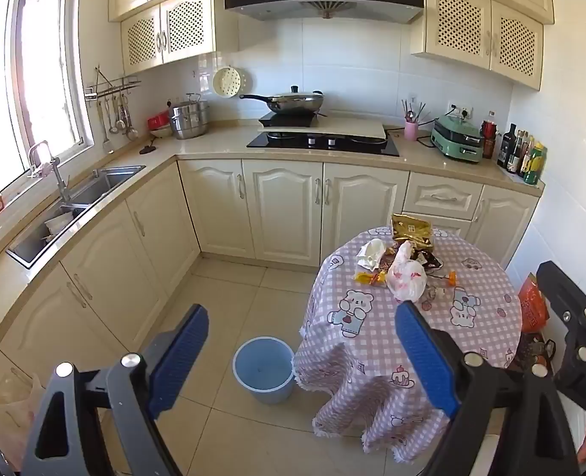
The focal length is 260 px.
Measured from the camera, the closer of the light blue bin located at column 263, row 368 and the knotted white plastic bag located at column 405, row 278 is the knotted white plastic bag.
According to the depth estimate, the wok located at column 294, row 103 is 122 centimeters from the camera.
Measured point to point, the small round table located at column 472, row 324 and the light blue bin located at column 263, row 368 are 92 centimeters apart.
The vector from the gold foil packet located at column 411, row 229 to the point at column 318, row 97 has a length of 94 centimeters.
